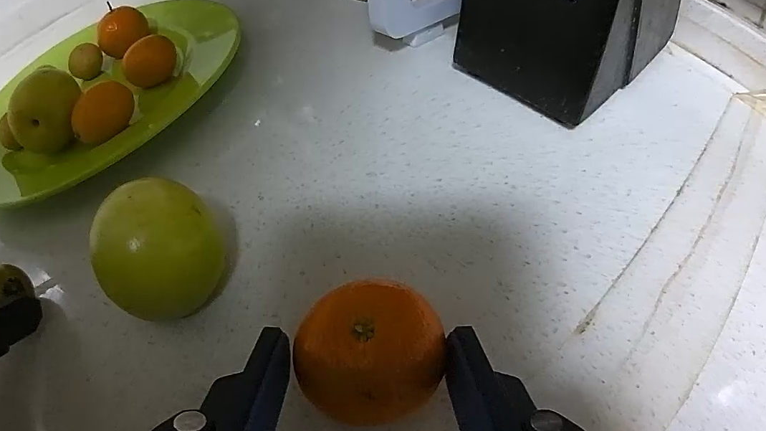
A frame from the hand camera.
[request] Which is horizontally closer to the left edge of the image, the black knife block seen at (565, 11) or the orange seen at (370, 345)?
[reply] the orange
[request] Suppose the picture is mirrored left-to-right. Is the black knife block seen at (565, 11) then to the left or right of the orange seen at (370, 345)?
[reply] left
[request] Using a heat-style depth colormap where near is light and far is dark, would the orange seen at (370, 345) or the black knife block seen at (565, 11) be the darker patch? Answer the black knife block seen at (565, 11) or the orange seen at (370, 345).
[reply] the black knife block
